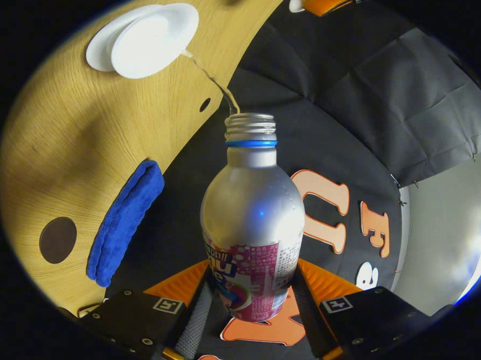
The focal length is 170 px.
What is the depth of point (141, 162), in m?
0.286
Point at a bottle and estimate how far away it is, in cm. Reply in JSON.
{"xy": [253, 222], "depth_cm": 8.0}
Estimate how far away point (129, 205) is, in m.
0.259
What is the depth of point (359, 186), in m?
0.725
